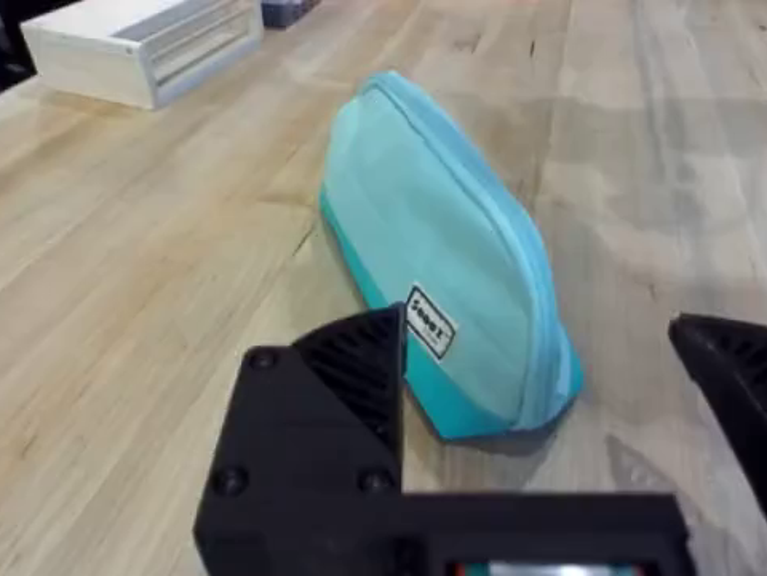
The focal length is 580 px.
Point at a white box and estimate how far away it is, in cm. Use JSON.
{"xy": [120, 50], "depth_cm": 47.6}
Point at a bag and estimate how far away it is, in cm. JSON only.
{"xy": [433, 229], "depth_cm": 24.8}
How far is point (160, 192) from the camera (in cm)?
41.7
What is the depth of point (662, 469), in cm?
25.8
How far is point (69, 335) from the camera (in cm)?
30.1
